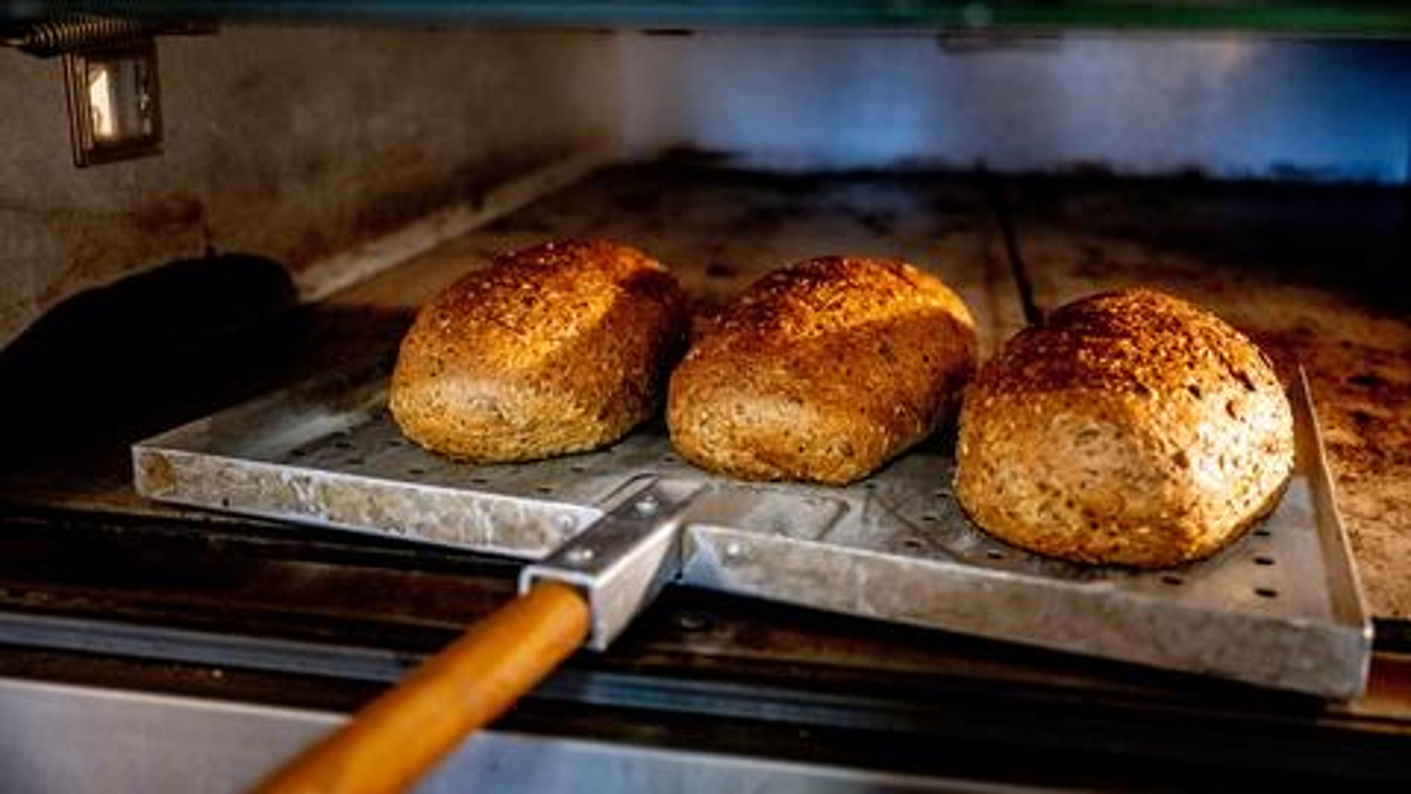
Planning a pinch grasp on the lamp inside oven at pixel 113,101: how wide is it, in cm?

Approx. 7.1cm.

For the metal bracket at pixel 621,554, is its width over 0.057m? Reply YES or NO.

NO.

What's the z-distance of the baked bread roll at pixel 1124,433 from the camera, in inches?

Approx. 41.0in.

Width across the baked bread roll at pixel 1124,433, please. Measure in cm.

Approx. 13.3cm.

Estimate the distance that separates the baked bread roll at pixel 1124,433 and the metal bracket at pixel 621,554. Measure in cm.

Approx. 24.7cm.

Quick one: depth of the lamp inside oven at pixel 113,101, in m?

Approx. 1.344m.

